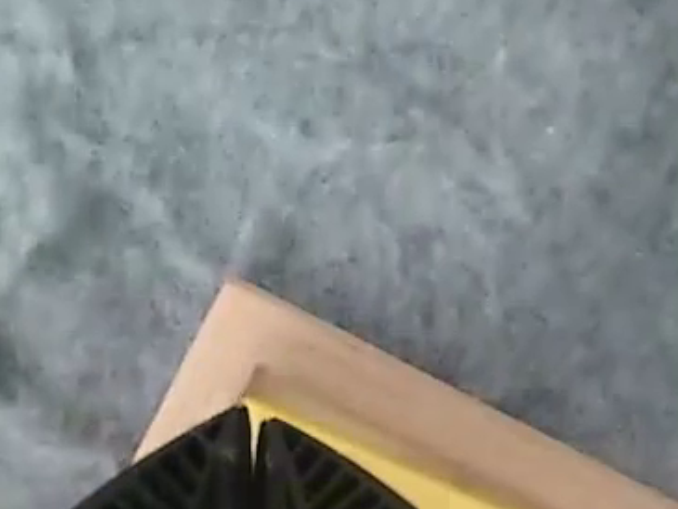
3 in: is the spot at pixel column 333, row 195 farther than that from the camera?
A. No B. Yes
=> B. Yes
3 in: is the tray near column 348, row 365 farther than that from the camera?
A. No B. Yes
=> B. Yes
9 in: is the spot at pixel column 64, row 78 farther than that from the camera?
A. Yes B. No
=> B. No
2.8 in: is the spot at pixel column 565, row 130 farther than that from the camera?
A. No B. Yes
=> B. Yes
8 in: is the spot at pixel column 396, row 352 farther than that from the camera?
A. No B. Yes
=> A. No
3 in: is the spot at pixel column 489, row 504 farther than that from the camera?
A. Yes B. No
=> A. Yes
